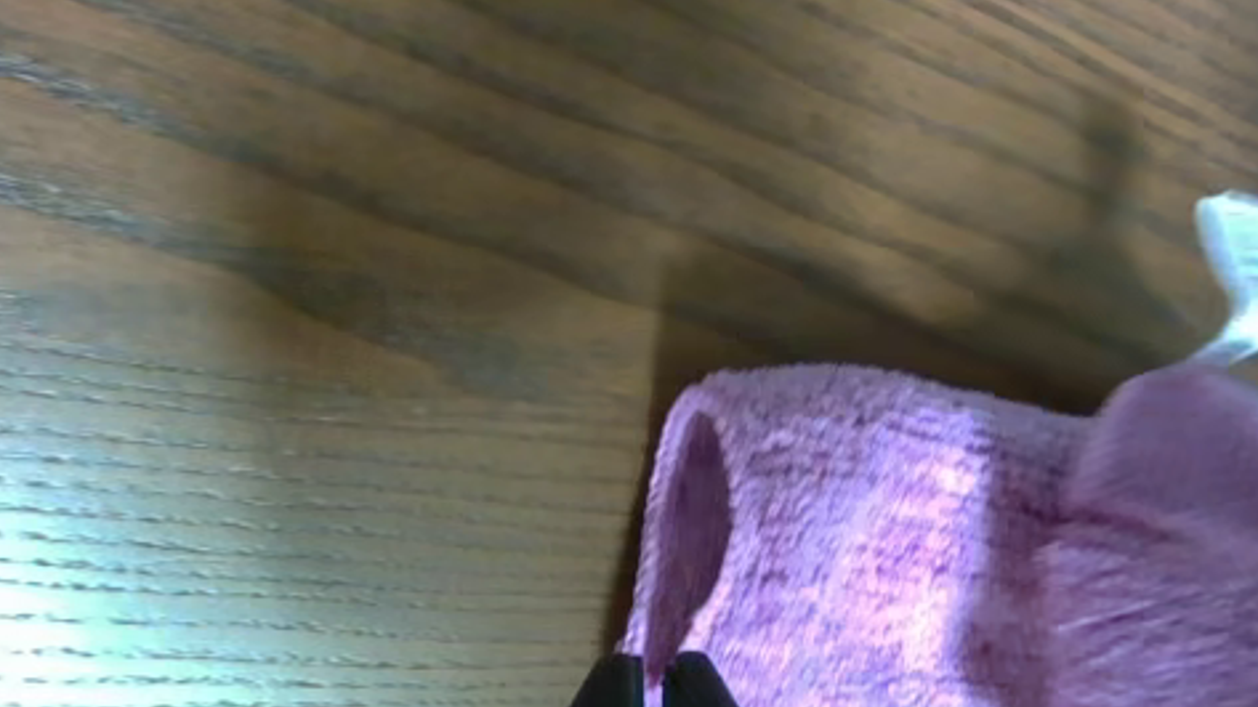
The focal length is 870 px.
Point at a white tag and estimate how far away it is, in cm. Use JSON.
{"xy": [1251, 227], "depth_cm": 21.6}
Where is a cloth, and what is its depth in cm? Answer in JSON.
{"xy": [1054, 625], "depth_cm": 17.3}
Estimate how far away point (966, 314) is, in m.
0.182
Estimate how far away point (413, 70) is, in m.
0.129
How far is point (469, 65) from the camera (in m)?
0.132
